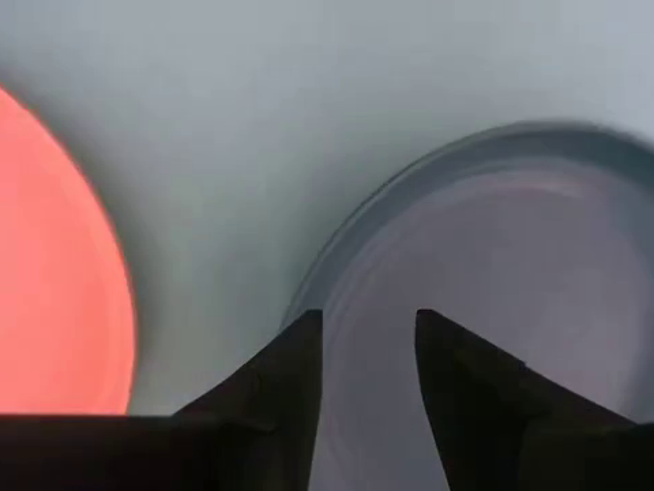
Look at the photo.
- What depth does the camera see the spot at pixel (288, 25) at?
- About 0.156 m.
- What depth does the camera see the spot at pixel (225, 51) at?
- About 0.153 m.
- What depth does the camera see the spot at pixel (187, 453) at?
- About 0.035 m.
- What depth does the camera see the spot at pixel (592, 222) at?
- About 0.183 m.
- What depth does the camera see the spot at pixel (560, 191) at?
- About 0.178 m.
